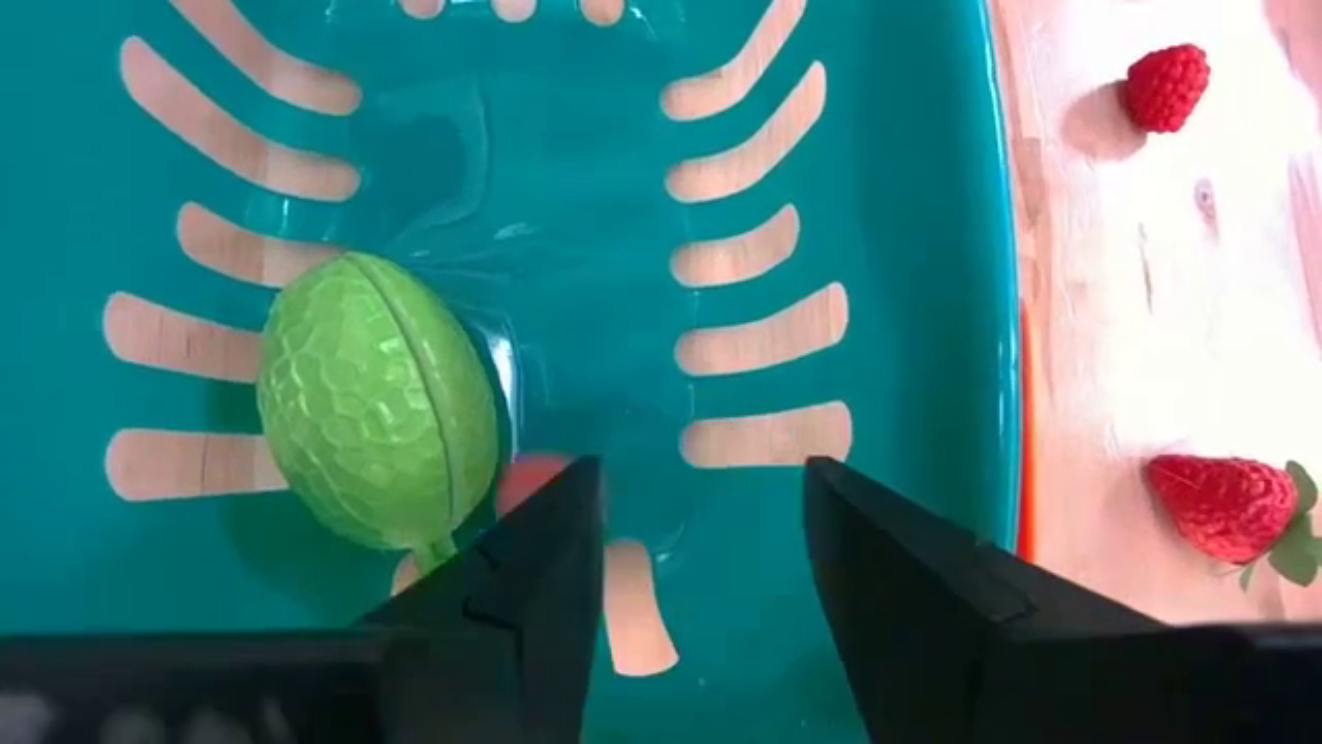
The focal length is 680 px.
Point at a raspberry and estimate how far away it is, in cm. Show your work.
Position in the image: (1168, 87)
Edge pixels: (1130, 65), (1196, 105)
Size in pixels = sqrt((1196 - 1130)^2 + (105 - 65)^2) = 77 px
True size ≈ 2.4 cm
Distance from the camera = focal length * true size / size in pixels = 680 * 2.4 / 77 = 21.2 cm
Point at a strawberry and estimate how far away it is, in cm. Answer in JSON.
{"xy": [1230, 507], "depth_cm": 19.3}
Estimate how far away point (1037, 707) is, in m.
0.054
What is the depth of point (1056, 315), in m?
0.218
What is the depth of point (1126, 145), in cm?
23.2
